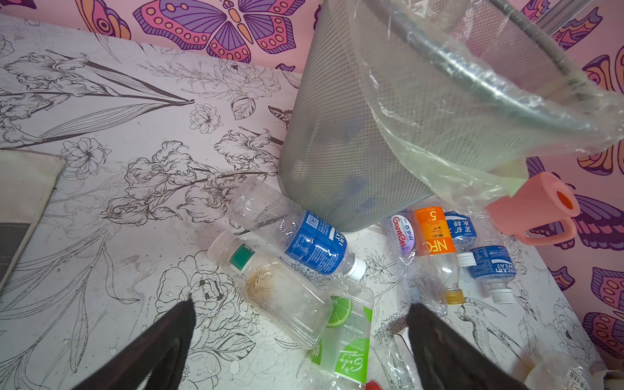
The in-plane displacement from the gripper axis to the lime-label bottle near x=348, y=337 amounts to 5.4 centimetres to the right and 16.8 centimetres down.
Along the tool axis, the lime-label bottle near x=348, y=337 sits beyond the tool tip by 9.3 centimetres.
